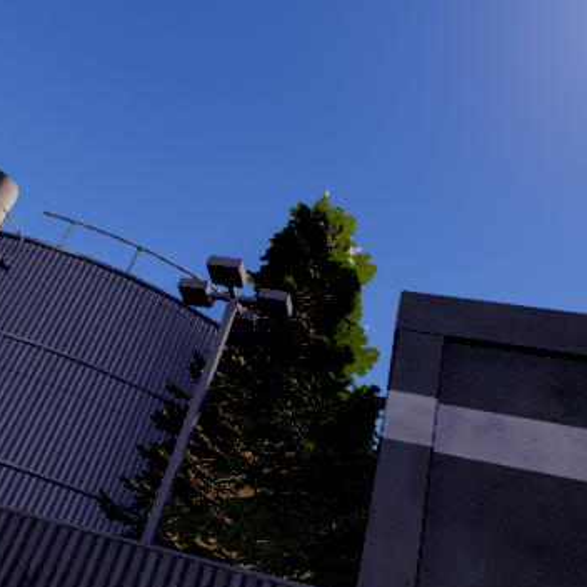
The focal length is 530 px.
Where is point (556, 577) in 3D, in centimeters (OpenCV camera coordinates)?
(424, 464, 842)

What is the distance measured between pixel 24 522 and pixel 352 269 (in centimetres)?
1177

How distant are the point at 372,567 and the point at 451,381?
3993 mm

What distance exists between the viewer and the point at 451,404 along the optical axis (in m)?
10.4

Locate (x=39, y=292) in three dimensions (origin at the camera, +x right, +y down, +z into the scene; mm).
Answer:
(-7127, 48, 14650)

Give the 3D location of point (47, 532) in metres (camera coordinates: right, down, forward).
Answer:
(-2.45, 2.39, 4.98)

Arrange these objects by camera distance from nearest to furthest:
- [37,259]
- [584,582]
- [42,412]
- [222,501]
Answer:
[584,582] < [222,501] < [42,412] < [37,259]

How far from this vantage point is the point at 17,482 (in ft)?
39.5

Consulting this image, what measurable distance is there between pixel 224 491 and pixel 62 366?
6061mm

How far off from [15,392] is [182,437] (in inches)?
240

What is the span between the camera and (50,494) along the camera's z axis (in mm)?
12249

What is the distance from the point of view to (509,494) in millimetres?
9288

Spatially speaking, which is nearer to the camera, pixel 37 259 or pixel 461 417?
pixel 461 417

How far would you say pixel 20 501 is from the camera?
1187cm

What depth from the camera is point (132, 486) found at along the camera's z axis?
10660 mm

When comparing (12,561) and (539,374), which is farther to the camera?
(539,374)

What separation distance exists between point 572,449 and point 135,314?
37.6 ft

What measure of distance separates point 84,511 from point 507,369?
10.3 m

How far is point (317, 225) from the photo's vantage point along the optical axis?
1627 cm

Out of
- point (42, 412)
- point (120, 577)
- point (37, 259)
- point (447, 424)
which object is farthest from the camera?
point (37, 259)

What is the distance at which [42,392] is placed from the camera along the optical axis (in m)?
13.3

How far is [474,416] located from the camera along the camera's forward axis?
33.6 feet

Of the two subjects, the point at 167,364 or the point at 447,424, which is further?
the point at 167,364
